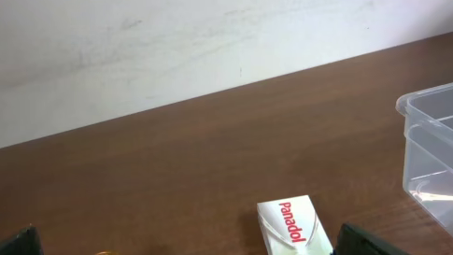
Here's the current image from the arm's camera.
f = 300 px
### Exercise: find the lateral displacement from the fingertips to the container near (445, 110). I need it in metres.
0.234 m to the right.

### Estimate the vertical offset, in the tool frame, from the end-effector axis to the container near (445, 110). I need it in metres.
0.030 m down.

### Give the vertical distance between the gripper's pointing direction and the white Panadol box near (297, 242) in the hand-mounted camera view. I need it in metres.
0.118 m down.

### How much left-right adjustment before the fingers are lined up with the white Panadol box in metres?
0.088 m to the right.

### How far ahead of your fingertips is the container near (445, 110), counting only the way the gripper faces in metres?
0.188 m.

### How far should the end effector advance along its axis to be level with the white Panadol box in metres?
0.115 m.

